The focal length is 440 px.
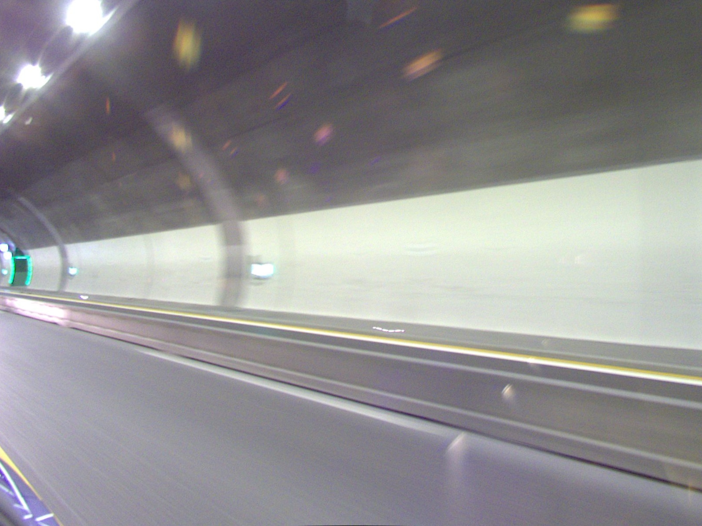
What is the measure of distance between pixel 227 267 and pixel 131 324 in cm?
746

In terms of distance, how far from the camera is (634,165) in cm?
745

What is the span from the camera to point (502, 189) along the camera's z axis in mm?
9011

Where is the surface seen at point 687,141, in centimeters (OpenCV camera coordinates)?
(531, -186, 683)

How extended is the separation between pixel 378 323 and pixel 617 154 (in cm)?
582

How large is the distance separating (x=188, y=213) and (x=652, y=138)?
15.2 m

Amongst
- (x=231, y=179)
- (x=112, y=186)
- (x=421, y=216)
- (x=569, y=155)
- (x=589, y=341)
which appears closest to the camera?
(x=589, y=341)

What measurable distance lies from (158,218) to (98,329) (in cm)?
985

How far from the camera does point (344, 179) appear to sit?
11.6m

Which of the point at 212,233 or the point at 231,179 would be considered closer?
the point at 231,179

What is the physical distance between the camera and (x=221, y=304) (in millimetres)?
15914

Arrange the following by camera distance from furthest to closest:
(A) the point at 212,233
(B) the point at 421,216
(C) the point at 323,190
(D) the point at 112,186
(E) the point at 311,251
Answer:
(D) the point at 112,186
(A) the point at 212,233
(E) the point at 311,251
(C) the point at 323,190
(B) the point at 421,216

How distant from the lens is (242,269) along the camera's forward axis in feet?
51.2

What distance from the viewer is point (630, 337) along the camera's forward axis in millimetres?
7414

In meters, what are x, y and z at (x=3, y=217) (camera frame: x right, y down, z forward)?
(-26.05, -3.32, 33.14)

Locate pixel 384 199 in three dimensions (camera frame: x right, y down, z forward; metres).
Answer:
(0.83, -1.56, 11.01)

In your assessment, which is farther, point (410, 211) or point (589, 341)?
point (410, 211)

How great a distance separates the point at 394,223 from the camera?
1101 centimetres

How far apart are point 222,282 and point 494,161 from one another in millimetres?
11065

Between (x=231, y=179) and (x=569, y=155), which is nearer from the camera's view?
(x=569, y=155)

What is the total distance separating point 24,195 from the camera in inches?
1049

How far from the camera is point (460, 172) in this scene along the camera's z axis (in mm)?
9450

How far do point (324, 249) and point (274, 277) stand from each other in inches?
97.5
